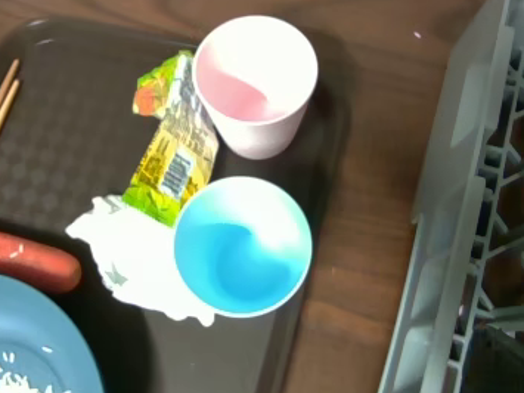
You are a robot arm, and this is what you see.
For reaching the small light-blue bowl at 242,228, does the pink cup at 256,70 go up or down in the picture?
1: down
2: up
Answer: 1
For lining up with the pink cup at 256,70, which lateral direction is correct for the gripper?
1: right
2: left
Answer: 1
Is 10 cm forward too far, in the sense that the gripper's fingertips would go past the pink cup at 256,70?
1: No
2: Yes
Answer: 1
